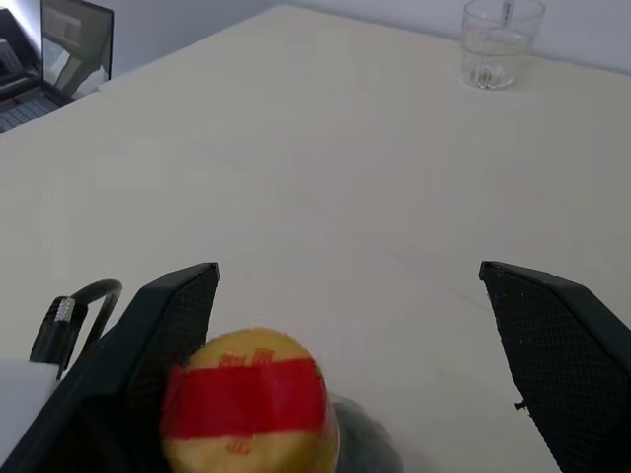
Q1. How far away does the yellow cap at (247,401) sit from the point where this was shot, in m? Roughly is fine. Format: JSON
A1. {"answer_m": 0.07}

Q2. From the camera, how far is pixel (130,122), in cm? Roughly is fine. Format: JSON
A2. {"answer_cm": 49}

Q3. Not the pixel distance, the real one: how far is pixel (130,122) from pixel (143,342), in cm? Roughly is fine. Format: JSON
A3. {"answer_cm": 50}

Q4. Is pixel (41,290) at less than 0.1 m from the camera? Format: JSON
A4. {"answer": false}

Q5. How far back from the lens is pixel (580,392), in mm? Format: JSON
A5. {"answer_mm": 67}

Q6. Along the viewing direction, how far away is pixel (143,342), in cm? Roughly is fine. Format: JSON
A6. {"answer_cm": 6}

